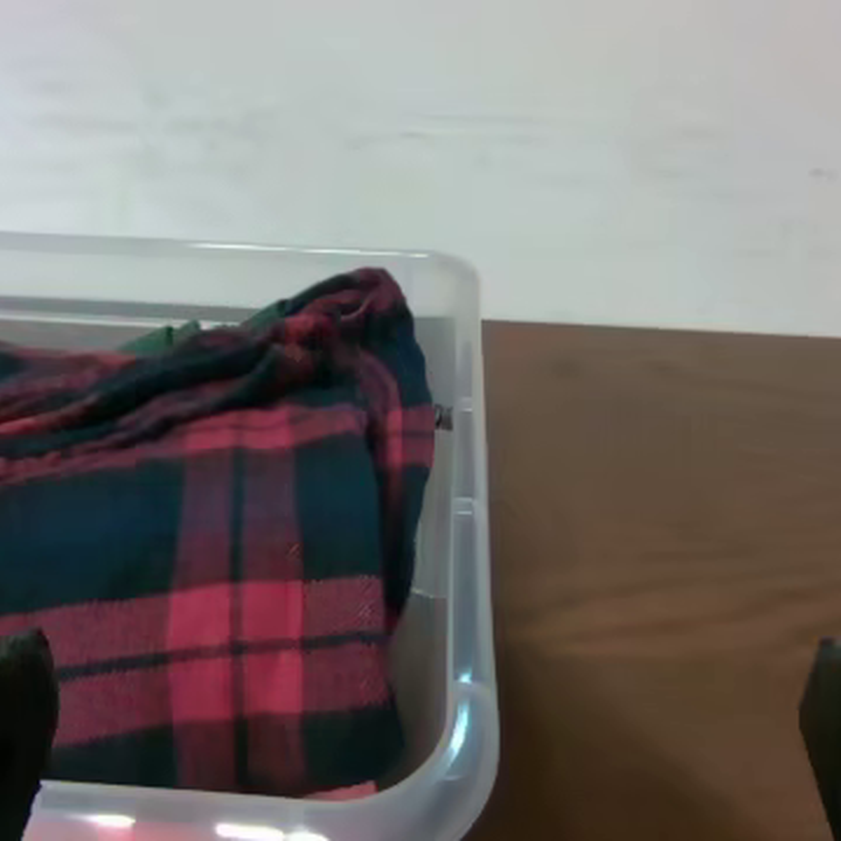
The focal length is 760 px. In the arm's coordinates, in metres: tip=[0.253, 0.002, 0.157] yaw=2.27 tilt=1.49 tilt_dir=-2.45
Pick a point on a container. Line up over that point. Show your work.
Container: pixel (22, 288)
Going straight down, the gripper lands: below the image
Error right in the image ≈ -0.193 m
Error up in the image ≈ 0.273 m
Image right, in the arm's axes = (cos(yaw), sin(yaw)) = (cos(2.27), sin(2.27)) = (-0.644, 0.765)
Image up, in the arm's axes = (-sin(yaw), cos(yaw)) = (-0.765, -0.644)
Move = error right · image right + error up · image up = -0.193 · (-0.644, 0.765) + 0.273 · (-0.765, -0.644) = (-0.085, -0.323) m
Target = tip + move = (0.253, 0.002) + (-0.085, -0.323) = (0.168, -0.321) m
Length of the move = √((-0.085)² + (-0.323)²) = 0.334 m
Already lined up (within 0.02 m)? 0.334 ≥ 0.02, so no
